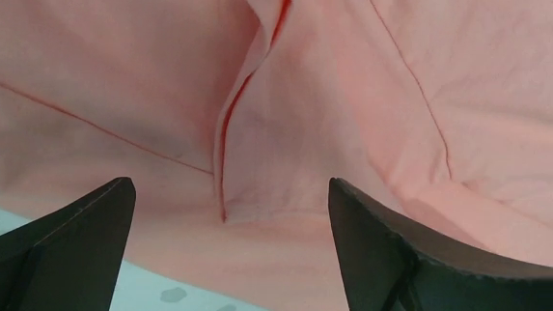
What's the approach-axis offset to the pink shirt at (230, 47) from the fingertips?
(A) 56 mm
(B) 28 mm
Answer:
A
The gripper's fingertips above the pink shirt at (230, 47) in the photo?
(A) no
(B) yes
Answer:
A
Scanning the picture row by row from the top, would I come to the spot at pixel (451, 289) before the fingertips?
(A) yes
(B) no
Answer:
B
